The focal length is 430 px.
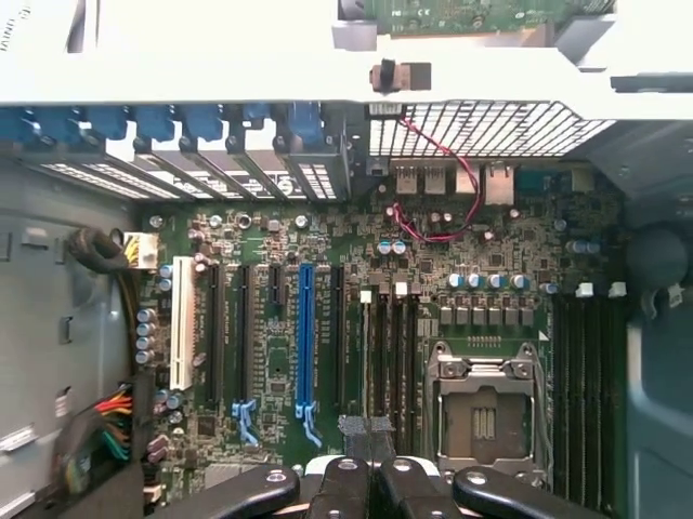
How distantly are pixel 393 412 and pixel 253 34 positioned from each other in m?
0.28

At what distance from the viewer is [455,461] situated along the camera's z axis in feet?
0.89

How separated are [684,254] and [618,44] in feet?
0.56

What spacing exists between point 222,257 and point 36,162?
12.0 centimetres

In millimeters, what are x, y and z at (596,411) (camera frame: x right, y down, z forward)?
(160, 94, 270)

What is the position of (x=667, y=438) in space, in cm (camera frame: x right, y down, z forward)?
(18.2, 9.8, 23.8)

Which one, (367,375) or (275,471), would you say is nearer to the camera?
(275,471)

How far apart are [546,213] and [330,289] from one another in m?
0.15

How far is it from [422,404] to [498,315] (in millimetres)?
76

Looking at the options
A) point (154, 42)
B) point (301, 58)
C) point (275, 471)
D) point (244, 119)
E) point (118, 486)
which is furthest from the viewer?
point (154, 42)

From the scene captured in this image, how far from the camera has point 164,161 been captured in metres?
0.20

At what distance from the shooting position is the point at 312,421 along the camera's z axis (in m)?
0.27

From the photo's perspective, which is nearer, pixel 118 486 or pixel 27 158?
pixel 27 158

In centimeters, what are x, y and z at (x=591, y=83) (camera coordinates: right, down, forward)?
(8.5, -6.3, 14.6)

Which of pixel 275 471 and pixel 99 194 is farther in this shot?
pixel 99 194

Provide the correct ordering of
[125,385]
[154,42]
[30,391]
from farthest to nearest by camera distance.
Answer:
1. [154,42]
2. [125,385]
3. [30,391]

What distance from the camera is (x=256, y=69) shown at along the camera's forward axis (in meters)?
0.14

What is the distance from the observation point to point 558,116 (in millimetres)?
184

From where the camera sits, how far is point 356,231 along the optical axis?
285 millimetres

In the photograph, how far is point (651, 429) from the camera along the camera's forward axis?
251mm

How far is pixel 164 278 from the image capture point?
28.6cm

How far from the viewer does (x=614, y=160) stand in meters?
0.22

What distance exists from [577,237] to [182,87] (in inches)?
9.92
